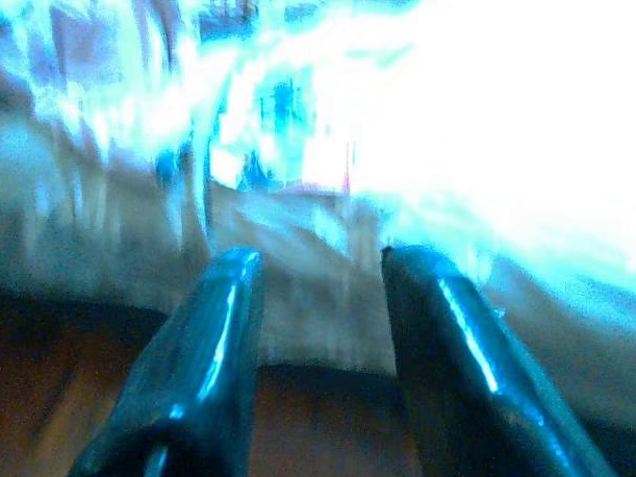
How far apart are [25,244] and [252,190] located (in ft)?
1.056

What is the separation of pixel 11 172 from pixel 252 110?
278 mm

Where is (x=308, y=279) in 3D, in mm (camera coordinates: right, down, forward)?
(-11, 47, 475)

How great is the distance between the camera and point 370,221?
1.469 feet

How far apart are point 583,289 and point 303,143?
0.335m

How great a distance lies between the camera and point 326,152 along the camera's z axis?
476 mm

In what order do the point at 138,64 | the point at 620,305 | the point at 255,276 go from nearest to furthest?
the point at 255,276, the point at 620,305, the point at 138,64

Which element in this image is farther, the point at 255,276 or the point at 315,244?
the point at 315,244

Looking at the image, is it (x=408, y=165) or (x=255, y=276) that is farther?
(x=408, y=165)

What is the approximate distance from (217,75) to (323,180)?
20.5 cm

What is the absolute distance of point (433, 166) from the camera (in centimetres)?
48.9

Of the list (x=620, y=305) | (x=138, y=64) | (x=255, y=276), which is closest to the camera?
(x=255, y=276)

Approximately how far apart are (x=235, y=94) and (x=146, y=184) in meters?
0.161

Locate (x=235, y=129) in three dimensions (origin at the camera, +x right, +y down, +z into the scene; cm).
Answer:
(-9.5, -12.6, 48.7)

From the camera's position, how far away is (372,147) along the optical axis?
497mm

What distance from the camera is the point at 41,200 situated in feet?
1.543

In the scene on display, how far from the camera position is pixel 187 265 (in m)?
0.507

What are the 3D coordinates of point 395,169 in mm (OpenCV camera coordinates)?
(88, -79, 480)

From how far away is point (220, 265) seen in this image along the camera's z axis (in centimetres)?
8.1

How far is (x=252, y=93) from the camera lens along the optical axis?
0.527 meters

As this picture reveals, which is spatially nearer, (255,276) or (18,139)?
(255,276)

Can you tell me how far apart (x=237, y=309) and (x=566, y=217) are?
1.596ft

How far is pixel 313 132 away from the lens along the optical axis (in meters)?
0.494
